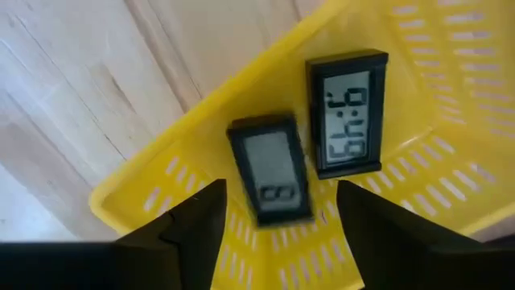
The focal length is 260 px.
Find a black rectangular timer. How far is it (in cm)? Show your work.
Position in the image: (346, 76)
Endpoints: (346, 54), (355, 173)
Span in the image = √((355 − 346)² + (173 − 54)²) = 119 px
Real span ≈ 6.1 cm
Depth = focal length × real span ÷ span in the image = 260 × 6.1 ÷ 119 = 13.3 cm
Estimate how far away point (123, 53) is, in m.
0.127
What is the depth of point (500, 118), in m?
0.106
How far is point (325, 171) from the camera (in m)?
0.142
